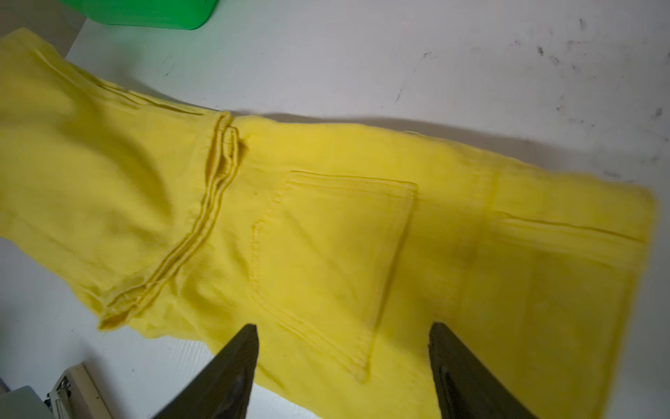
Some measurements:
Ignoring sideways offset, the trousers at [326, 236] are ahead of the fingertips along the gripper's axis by 9.0cm.
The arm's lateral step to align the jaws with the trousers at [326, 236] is 1.0cm to the left.
